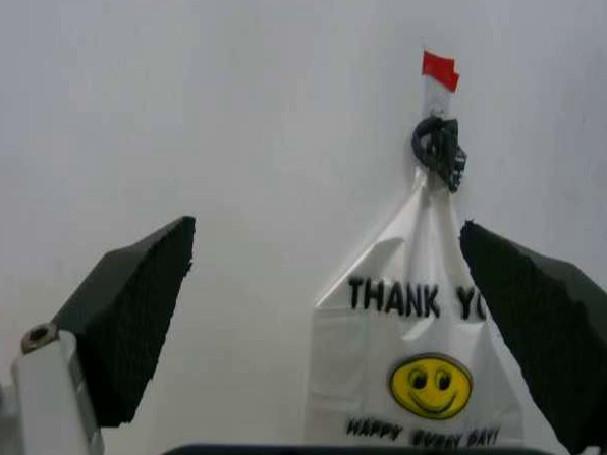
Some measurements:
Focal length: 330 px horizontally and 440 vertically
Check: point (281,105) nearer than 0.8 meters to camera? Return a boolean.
True

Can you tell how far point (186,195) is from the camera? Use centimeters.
Depth: 40.5 centimeters.

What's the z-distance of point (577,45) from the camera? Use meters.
It's roughly 0.527 meters from the lens.

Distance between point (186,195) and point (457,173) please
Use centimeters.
Close to 35.8 centimeters.

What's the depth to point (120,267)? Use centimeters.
I'd estimate 8.7 centimeters.

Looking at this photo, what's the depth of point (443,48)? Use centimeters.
The depth is 47.2 centimeters.

